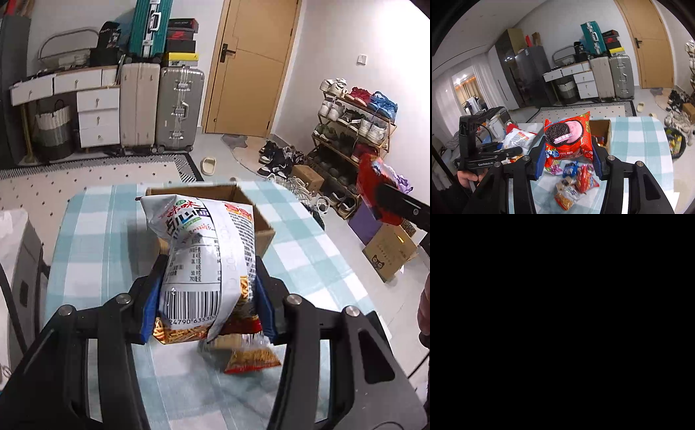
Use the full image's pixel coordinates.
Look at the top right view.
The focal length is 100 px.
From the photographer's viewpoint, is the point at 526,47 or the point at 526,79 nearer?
the point at 526,47

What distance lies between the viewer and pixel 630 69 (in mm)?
1331

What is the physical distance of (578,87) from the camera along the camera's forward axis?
1956 mm

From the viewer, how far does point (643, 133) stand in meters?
0.394

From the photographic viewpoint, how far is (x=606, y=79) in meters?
1.618

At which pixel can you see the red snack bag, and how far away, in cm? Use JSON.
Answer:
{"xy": [568, 140], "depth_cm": 10.0}

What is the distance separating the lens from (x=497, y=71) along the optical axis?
8.754 ft

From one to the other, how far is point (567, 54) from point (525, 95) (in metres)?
1.697

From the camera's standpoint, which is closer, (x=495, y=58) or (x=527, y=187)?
(x=527, y=187)

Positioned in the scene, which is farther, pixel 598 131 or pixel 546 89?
pixel 546 89

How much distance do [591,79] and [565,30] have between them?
1381mm

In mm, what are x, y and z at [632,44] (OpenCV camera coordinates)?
(1355, -1463, 1412)

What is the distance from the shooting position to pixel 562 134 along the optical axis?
0.103 metres

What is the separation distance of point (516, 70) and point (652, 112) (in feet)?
10.740

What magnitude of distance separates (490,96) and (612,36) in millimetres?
4006

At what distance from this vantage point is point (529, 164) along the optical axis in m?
0.071

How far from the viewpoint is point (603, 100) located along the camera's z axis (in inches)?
73.19

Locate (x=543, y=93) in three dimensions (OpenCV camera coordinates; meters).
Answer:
(-0.581, -0.487, 2.372)
